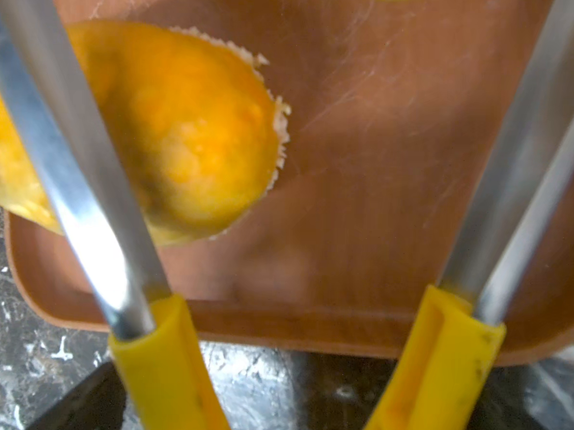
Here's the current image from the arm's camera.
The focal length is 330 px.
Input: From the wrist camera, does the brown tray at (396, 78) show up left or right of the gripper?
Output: right
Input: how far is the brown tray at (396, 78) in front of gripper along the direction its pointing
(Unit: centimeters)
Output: 4.6 cm
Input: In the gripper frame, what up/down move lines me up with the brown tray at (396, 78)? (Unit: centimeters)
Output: up: 7.2 cm
